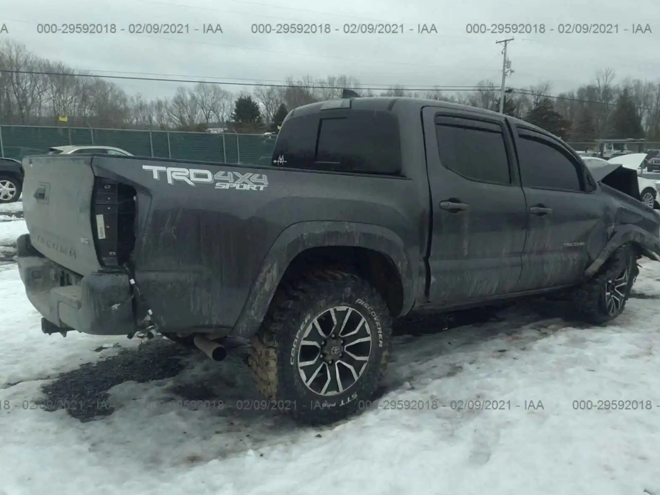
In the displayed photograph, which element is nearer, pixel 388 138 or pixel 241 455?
pixel 241 455

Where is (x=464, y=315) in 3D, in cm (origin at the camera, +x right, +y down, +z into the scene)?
(136, 69, 547)

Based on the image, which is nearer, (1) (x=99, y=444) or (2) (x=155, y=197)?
(2) (x=155, y=197)

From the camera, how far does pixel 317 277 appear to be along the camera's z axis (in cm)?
323

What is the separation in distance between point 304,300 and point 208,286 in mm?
569

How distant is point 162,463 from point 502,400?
2.07 meters

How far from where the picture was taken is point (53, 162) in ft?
10.4

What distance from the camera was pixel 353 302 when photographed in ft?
10.7

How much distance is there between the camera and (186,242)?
2730 mm

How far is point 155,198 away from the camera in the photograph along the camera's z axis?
104 inches

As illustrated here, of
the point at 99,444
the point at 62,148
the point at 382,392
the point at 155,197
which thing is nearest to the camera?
the point at 155,197

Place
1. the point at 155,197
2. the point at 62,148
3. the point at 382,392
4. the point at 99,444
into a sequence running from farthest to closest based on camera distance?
the point at 62,148, the point at 382,392, the point at 99,444, the point at 155,197

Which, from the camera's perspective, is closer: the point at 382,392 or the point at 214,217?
the point at 214,217

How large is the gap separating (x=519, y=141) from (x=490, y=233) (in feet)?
3.19

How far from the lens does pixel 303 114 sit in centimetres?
441

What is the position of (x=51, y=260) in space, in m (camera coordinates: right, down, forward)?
(-1.73, 0.08, 3.47)

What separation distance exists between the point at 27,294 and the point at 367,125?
2510mm

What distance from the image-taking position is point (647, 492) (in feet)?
8.44

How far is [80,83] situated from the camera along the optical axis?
52.4 meters

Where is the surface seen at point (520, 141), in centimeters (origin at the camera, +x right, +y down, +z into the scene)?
(157, -87, 443)

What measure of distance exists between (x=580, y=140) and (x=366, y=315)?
6516 centimetres

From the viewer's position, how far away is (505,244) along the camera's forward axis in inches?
161

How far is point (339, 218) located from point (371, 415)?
1230 mm
